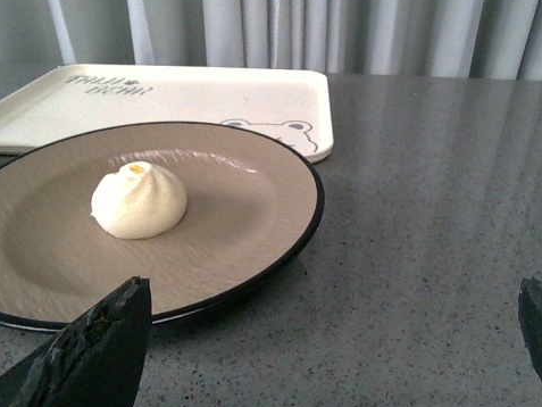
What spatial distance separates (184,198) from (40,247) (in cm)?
9.1

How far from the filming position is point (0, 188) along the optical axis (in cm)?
30.0

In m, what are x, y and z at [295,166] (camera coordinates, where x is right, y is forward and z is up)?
(0.018, 0.325, 0.027)

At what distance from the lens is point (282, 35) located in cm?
66.6

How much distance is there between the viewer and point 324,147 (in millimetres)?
443

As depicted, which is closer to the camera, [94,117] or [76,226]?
[76,226]

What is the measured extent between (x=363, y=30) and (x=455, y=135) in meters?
0.277

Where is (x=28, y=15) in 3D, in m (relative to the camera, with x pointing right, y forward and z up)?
(-0.389, 0.729, 0.303)

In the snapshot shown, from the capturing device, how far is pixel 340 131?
50.3 cm

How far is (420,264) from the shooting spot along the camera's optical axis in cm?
30.5

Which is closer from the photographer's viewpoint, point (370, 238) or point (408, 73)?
point (370, 238)

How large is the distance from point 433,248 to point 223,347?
6.53 inches

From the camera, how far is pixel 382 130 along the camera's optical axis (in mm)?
506

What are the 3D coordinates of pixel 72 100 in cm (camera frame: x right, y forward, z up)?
(-25.4, 58.3, 13.2)

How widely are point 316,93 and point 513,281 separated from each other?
0.377 meters

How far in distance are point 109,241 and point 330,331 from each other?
0.490 ft

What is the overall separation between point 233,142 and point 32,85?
36.1 centimetres

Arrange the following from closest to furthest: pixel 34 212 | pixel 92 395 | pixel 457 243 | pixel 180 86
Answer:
1. pixel 92 395
2. pixel 34 212
3. pixel 457 243
4. pixel 180 86

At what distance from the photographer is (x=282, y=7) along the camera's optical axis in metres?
0.639

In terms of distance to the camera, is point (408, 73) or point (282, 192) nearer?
point (282, 192)

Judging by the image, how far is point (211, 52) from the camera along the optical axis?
2.303 ft

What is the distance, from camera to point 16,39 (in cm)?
74.4

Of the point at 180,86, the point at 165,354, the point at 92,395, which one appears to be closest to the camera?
the point at 92,395
